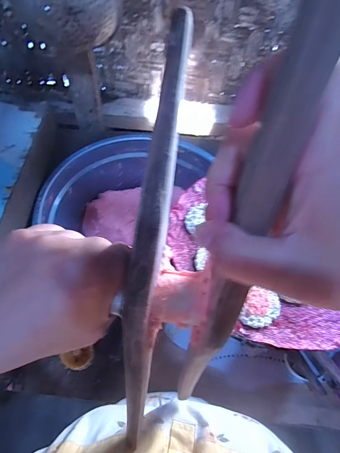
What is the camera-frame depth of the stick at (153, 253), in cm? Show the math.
Edge pixels: (184, 6), (128, 445)
Real size across the view ≈ 27.0 cm
Size in the image = √((184 − 128)² + (445 − 6)²) = 443 px
Focal length ≈ 280 px
Distance = focal length × real size / size in the image = 280 × 27.0 / 443 = 17.1 cm
